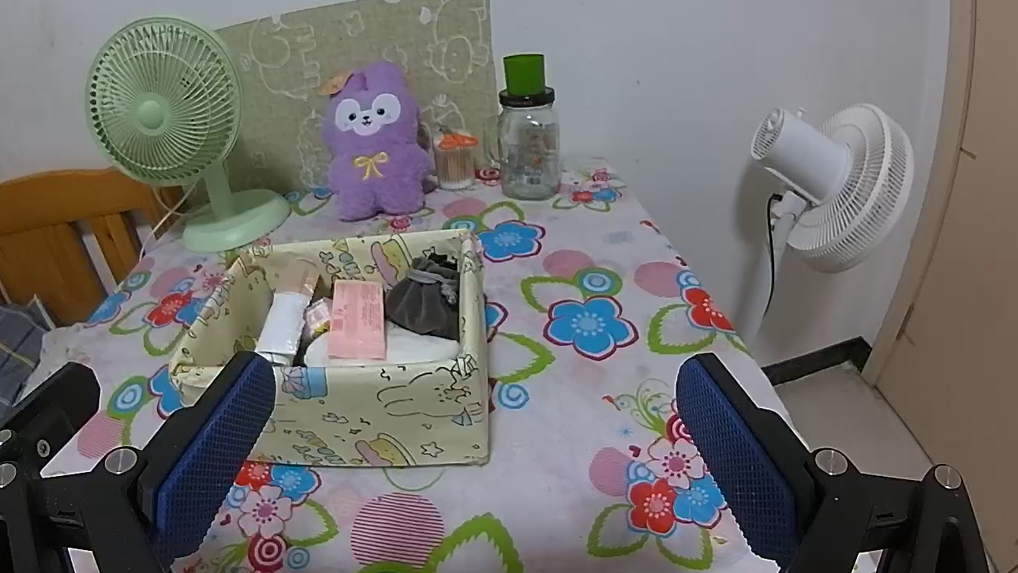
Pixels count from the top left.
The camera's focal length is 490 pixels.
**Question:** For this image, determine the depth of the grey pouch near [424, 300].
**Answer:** 34.5 cm

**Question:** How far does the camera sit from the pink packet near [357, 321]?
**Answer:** 33.1 cm

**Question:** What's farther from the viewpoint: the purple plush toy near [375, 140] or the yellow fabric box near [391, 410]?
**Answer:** The purple plush toy

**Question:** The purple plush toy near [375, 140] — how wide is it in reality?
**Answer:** 12.8 cm

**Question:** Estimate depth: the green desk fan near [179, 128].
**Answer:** 48.3 cm

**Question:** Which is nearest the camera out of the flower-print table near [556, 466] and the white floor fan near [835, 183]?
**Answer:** The flower-print table

